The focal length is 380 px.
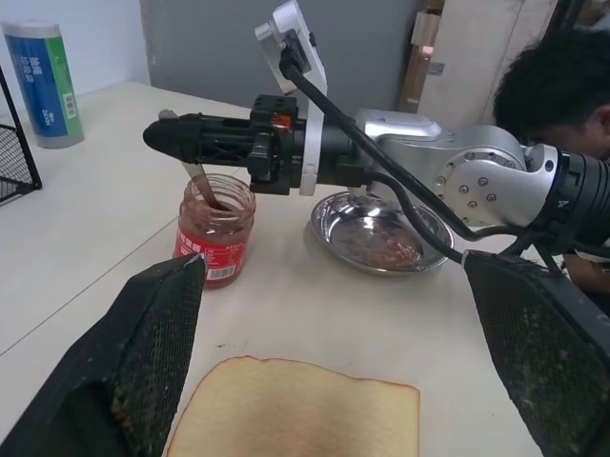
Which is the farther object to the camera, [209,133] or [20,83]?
[20,83]

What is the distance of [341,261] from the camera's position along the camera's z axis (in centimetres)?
35.2

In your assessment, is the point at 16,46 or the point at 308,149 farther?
the point at 16,46

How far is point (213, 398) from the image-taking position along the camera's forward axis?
21.7cm

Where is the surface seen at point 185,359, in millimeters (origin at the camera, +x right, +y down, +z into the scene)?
(-27, 29, 86)

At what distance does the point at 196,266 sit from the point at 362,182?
166 mm

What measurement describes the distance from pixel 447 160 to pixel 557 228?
0.08 metres

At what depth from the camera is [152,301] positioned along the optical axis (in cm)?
6.9

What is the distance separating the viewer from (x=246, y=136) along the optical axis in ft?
0.78

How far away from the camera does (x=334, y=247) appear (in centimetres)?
34.4

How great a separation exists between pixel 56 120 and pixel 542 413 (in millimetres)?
570

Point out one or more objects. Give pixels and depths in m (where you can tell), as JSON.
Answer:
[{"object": "spoon", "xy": [195, 177], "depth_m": 0.271}, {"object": "jam", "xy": [216, 222], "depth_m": 0.271}, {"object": "small clear jar", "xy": [216, 243]}, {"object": "round steel dish", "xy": [380, 233], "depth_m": 0.390}]

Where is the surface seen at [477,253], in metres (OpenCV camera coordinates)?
(0.044, 0.005, 0.096)

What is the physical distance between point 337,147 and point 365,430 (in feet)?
0.54

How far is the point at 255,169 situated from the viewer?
0.24 metres

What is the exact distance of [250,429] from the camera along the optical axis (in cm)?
20.6

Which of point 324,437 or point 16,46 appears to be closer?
point 324,437

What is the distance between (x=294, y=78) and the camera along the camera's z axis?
0.661ft
